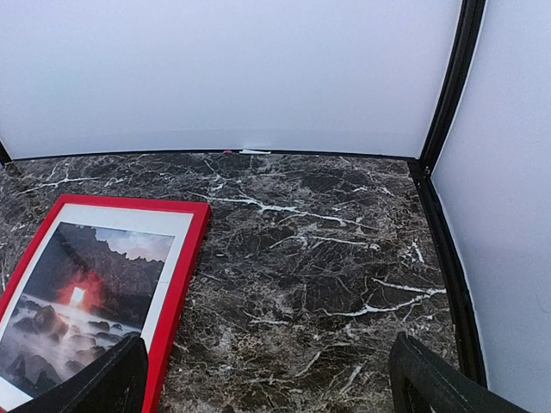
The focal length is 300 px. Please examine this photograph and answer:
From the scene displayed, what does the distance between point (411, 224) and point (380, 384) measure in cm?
26.5

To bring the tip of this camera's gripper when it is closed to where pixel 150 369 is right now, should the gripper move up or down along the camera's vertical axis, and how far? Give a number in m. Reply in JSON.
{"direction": "down", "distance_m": 0.141}

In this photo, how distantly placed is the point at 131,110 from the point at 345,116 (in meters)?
0.446

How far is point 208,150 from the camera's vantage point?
61.4 cm

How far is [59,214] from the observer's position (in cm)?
47.9

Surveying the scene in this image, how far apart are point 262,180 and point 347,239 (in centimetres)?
19.0

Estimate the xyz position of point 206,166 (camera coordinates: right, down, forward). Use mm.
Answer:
(-120, -79, 565)

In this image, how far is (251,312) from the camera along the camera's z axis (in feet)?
1.195

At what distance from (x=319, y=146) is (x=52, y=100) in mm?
637

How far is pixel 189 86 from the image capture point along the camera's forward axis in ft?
1.712

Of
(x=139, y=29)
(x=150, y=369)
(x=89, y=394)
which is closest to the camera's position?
(x=89, y=394)

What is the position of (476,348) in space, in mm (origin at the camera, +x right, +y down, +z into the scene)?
(308, 208, 325)

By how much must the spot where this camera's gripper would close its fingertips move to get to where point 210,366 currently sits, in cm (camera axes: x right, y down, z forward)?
(-6.9, 14.0, 22.3)

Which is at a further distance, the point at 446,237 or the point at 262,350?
the point at 446,237

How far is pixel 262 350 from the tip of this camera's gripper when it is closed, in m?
0.266

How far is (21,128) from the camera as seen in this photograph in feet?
1.985

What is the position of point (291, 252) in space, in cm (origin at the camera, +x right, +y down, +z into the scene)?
(3.5, 6.6, 42.6)

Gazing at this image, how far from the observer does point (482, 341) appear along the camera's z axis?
1.104ft

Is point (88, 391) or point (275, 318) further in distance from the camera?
point (275, 318)

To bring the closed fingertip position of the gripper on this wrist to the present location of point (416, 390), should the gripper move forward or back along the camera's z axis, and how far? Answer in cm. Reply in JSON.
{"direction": "back", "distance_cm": 1.8}

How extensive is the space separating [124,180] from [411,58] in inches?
23.61

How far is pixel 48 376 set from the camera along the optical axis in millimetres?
278

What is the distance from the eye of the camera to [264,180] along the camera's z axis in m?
0.533

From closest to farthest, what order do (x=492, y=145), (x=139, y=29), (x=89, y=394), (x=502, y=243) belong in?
1. (x=89, y=394)
2. (x=502, y=243)
3. (x=492, y=145)
4. (x=139, y=29)

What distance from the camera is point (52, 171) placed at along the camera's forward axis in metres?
0.596

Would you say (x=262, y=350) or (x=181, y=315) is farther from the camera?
(x=181, y=315)

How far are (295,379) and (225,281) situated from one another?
16.2 cm
